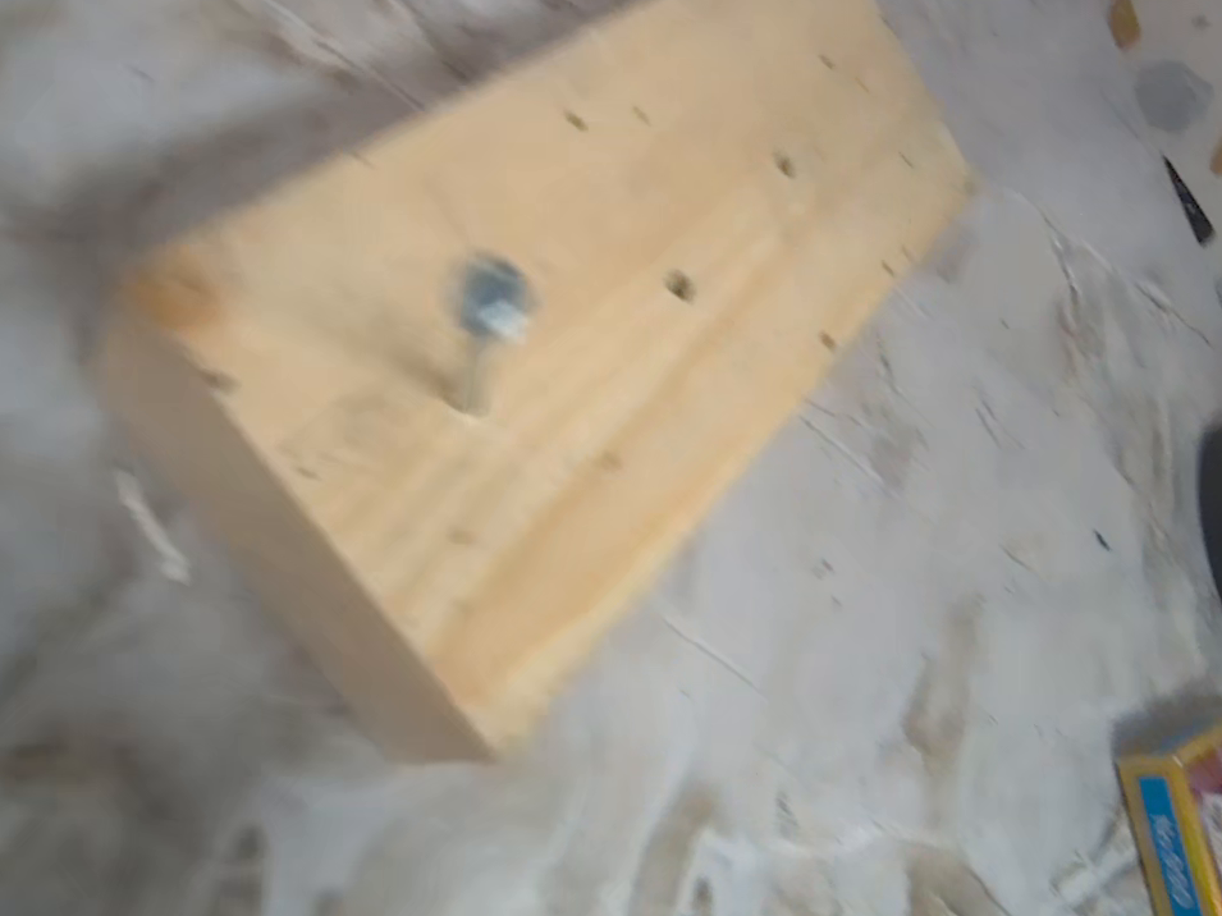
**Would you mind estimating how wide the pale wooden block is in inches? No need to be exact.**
around 3 in

